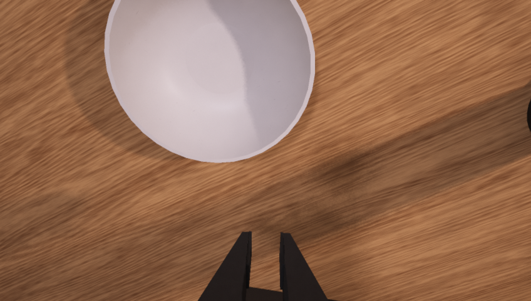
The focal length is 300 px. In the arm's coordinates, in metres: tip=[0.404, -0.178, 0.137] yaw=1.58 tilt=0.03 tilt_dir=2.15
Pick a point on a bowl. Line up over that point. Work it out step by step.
Bowl: at (211, 73)
Going straight down, the gripper lands at: (265, 148)
Offset right in the image ≈ -0.047 m
Offset up in the image ≈ 0.046 m
Image right, in the arm's axes = (cos(yaw), sin(yaw)) = (cos(1.58), sin(1.58)) = (-0.009, 1.000)
Image up, in the arm's axes = (-sin(yaw), cos(yaw)) = (-1.000, -0.009)
Move = offset right * image right + offset up * image up = -0.047 * (-0.009, 1.000) + 0.046 * (-1.000, -0.009) = (-0.046, -0.047) m
Target = tip + move = (0.404, -0.178) + (-0.046, -0.047) = (0.358, -0.225) m
Distance to move = sqrt((-0.046)^2 + (-0.047)^2) = 0.066 m
Lined up to begin with (within 0.02 m)? 0.066 >= 0.02, so no
